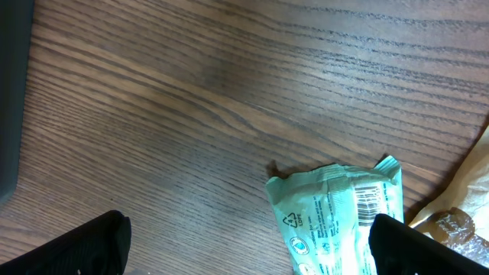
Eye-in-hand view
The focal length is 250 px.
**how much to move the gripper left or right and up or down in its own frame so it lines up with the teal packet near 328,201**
5.0 cm right / 2.6 cm down

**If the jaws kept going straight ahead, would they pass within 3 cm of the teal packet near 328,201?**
no

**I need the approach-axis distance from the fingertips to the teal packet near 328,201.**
4.4 cm

